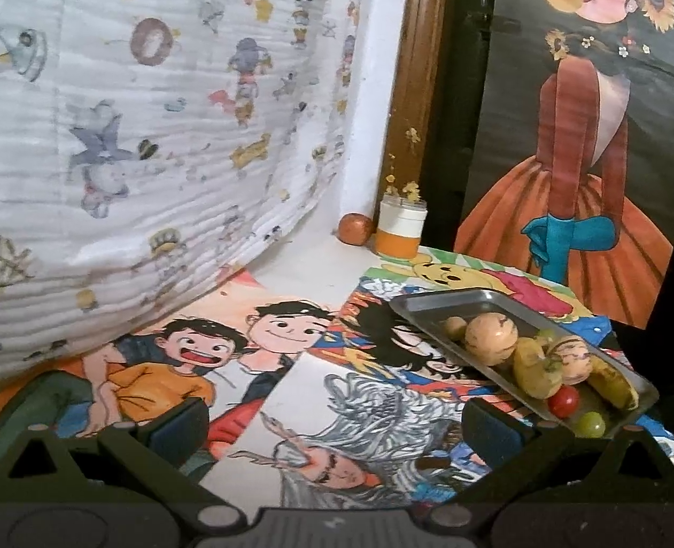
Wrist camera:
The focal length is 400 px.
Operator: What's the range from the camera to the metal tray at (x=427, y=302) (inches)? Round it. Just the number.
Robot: 19
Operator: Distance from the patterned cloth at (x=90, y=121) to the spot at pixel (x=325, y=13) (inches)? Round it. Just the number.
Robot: 16
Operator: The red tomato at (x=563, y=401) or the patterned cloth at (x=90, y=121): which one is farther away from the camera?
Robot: red tomato
